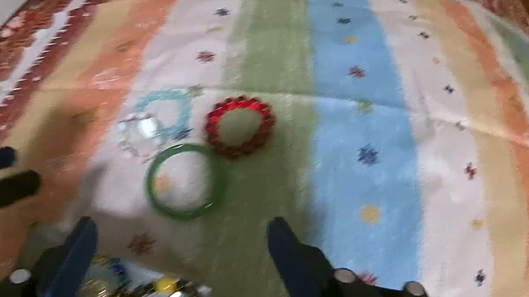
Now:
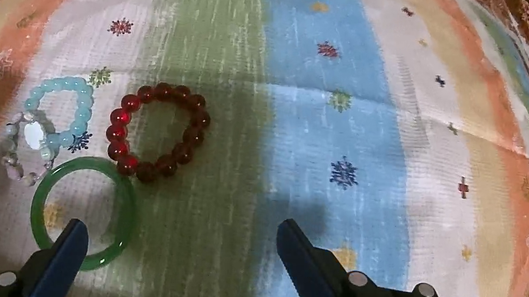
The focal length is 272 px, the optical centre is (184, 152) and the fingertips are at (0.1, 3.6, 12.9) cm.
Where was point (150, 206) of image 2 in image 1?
[235, 175]
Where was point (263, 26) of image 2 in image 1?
[310, 55]
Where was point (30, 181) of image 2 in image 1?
[143, 160]
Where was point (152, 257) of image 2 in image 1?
[236, 210]
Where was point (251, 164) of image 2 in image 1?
[303, 149]
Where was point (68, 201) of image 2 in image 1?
[175, 172]
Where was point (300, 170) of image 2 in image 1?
[337, 153]
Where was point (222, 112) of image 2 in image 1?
[283, 115]
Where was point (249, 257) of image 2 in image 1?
[303, 209]
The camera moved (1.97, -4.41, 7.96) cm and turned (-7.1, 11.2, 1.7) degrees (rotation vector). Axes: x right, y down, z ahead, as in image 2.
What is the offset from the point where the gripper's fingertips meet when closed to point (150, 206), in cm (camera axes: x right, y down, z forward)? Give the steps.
Same point in image 1: (235, 175)
Lens distortion: small
Corrected for the turn = (235, 175) rotated by (7.1, -11.2, -1.7) degrees = (181, 140)
Disparity in y = 140 - 206 = -66 px
Pixels from centre = 140 - 152 = -12 px
Depth = (focal length · move down - pixels from centre · move ahead) / disparity = (272 · (-4.41) - (-12) · 7.96) / (-66) = (-1199.52 - (-95.52)) / (-66) = -1104 / (-66) = 16.7 cm
Right of the camera = (x - centre x) · depth / focal length = (150 - 184) · 16.7 / 272 = -2.1 cm
Down from the camera = (y - centre y) · depth / focal length = (206 - 152) · 16.7 / 272 = 3.3 cm
From the fingertips = (right, down, depth) - fingertips = (-2.1, 3.3, 16.7) - (0.1, 3.6, 12.9) = (-2.2, -0.3, 3.8) cm
Between the fingers? no
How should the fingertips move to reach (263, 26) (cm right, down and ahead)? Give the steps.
Same point in image 1: (310, 55)
Lens distortion: too large to triangulate
Estimated depth ≈ 21.9 cm
Right of the camera ≈ 7.2 cm
Down from the camera ≈ -11.4 cm
From the fingertips = (right, down, depth) - fingertips = (7.2, -11.4, 21.9) - (0.1, 3.6, 12.9) = (7.1, -15.0, 9.0) cm
Between the fingers? no
